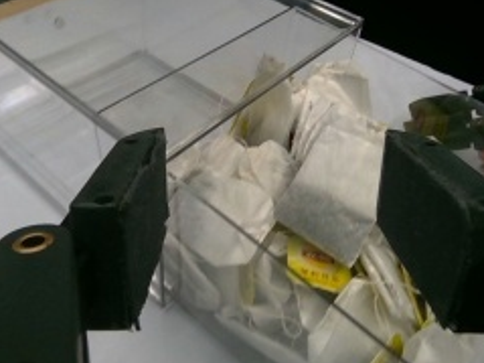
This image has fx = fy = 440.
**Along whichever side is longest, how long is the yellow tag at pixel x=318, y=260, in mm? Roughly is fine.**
26

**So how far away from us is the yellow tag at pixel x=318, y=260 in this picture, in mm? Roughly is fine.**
190

